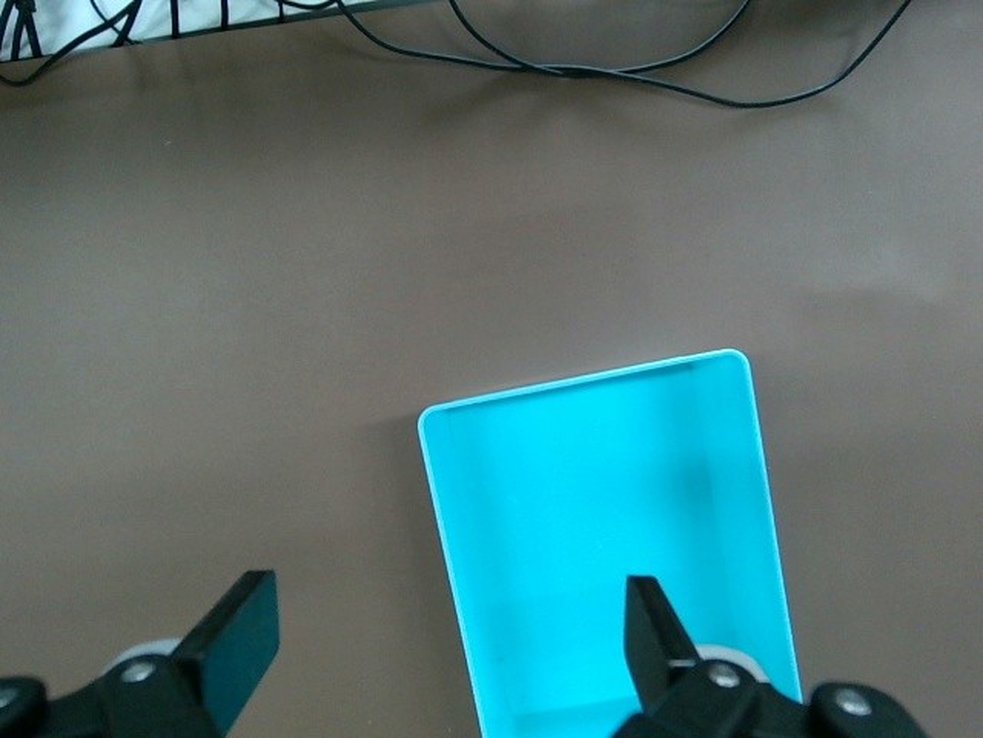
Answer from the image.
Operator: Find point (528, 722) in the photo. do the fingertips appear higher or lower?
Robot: higher
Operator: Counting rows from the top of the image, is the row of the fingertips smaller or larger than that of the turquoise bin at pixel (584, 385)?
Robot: larger
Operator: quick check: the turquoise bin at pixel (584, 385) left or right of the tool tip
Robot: right
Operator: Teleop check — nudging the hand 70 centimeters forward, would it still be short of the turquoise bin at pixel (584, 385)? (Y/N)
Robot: N
